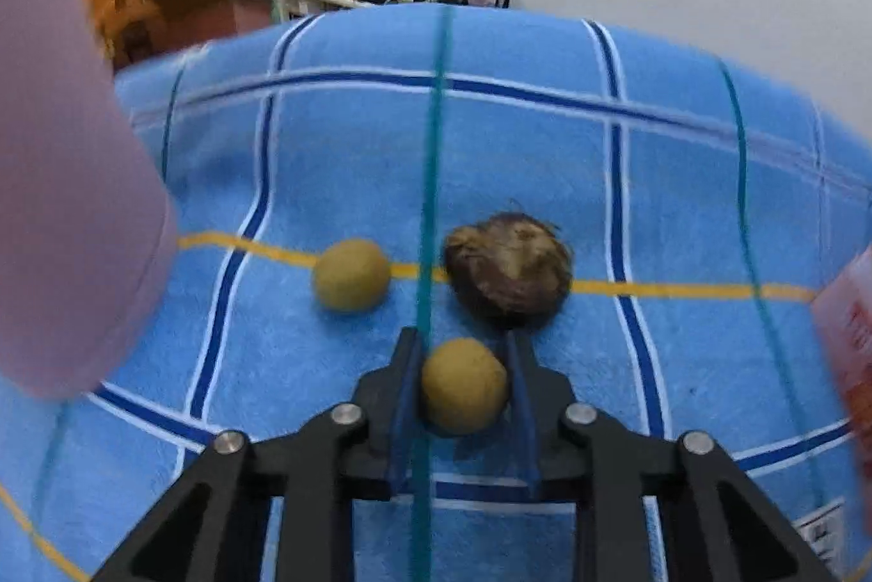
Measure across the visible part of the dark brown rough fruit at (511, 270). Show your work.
Physical size: about 4.2 cm
Edges: (446, 275), (572, 266)
Size in pixels = sqrt((572 - 446)^2 + (275 - 266)^2) = 126 px
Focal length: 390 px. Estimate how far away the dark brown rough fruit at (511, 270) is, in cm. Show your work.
Distance = focal length * physical size / size in pixels = 390 * 4.2 / 126 = 13.0 cm
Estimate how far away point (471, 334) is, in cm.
13.2
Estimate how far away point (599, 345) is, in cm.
13.3
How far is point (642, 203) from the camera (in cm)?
15.6
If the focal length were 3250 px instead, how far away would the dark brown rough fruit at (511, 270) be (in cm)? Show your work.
Distance = focal length * physical size / size in pixels = 3250 * 4.2 / 126 = 108.3 cm
